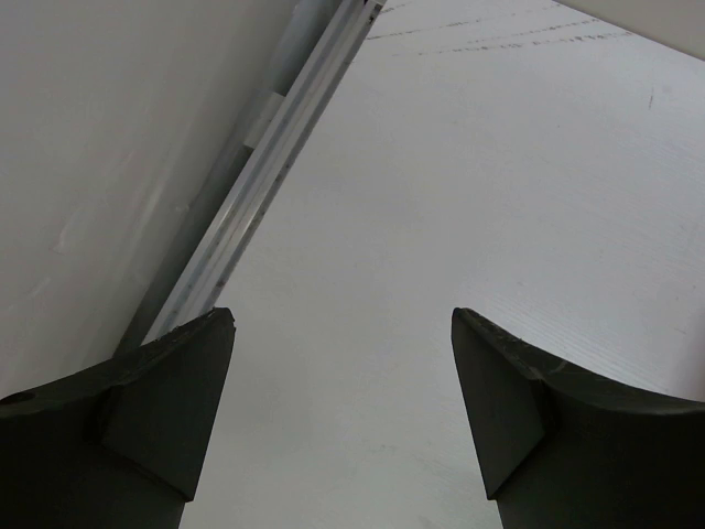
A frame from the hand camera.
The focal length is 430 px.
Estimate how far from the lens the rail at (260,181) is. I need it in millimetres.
440mm
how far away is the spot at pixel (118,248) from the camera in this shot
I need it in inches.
14.9in
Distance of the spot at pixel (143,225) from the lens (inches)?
15.7in
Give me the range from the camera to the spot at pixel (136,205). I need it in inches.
14.8in
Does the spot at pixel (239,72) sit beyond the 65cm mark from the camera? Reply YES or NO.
NO
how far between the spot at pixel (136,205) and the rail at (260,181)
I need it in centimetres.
12.0cm
